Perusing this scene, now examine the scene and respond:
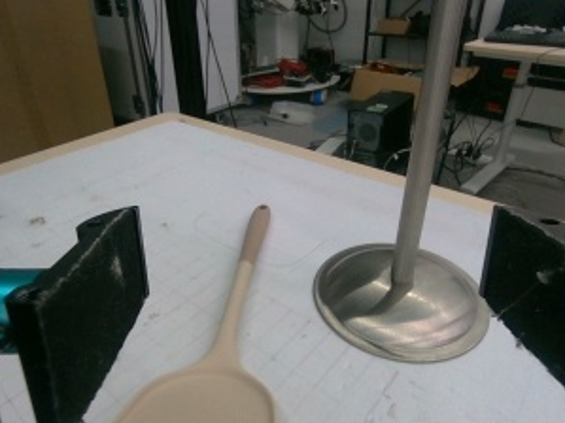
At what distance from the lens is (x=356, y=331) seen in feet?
1.072

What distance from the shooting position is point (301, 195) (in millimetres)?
526

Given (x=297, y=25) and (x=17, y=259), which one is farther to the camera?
(x=297, y=25)

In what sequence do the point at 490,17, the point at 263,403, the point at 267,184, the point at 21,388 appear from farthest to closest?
the point at 490,17 → the point at 267,184 → the point at 21,388 → the point at 263,403

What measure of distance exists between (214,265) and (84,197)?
24.1 cm

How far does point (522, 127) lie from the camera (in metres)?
2.556

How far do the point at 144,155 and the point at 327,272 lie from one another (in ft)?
1.297

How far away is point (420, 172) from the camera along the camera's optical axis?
296 millimetres

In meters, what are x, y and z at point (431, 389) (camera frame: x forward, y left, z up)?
(0.285, -0.103, -0.123)

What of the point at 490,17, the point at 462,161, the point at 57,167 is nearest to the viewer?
the point at 57,167

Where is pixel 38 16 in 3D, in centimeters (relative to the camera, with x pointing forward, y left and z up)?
(167.4, 102.1, 81.9)

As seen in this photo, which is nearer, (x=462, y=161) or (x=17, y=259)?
(x=17, y=259)

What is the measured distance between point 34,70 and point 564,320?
209.9 cm

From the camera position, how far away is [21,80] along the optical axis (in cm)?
171.5

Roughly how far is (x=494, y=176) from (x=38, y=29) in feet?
6.807

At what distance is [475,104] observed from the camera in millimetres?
2685

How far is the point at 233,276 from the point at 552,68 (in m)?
2.487

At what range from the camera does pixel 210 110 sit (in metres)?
2.580

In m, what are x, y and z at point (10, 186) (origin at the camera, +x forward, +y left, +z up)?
(0.561, 0.382, 0.036)

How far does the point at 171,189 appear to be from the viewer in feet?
1.784

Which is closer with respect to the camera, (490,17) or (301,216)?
(301,216)

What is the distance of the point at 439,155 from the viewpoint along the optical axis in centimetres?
178.7

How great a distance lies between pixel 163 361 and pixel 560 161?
93.86 inches
